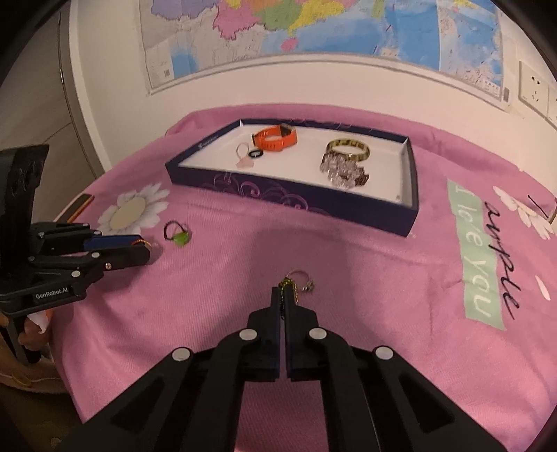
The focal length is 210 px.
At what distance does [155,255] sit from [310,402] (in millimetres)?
178

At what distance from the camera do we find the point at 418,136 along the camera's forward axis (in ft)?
0.942

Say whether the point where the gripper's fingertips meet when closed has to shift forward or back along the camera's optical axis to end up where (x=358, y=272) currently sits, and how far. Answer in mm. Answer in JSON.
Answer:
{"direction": "forward", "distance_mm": 19}

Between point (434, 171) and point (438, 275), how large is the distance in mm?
183

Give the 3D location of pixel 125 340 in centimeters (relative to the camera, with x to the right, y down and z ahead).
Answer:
(-11.9, 7.7, 11.9)

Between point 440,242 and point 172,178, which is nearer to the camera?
point 440,242

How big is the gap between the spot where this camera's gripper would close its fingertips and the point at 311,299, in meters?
0.022

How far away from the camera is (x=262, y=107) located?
15.65 inches

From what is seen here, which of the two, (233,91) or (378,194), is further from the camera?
(233,91)

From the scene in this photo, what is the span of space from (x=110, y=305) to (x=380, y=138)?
1.299 ft

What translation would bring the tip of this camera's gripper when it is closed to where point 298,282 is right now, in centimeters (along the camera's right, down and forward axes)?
(1.2, -0.7, 1.9)

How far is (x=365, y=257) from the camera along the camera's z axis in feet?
0.513

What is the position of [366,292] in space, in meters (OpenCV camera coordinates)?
(0.060, 0.036, 0.136)

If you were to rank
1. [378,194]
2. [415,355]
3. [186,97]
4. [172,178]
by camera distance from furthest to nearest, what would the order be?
[186,97] → [172,178] → [378,194] → [415,355]

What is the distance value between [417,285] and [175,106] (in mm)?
714

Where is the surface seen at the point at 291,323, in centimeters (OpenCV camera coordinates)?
(0.5, 3.6, 8.8)

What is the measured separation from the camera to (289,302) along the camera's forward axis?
4.05 inches

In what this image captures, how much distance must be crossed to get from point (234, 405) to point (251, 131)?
401mm

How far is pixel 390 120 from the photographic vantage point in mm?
303

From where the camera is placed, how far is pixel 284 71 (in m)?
0.333

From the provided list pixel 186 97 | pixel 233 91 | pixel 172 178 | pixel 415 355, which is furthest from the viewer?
pixel 186 97

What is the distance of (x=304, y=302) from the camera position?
0.450 feet

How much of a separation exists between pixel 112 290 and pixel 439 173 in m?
0.412

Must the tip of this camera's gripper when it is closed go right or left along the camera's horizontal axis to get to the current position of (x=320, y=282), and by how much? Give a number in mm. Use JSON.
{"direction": "right", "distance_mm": 27}

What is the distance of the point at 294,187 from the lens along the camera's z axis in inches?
7.29

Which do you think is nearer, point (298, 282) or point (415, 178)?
point (298, 282)

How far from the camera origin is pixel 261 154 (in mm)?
288
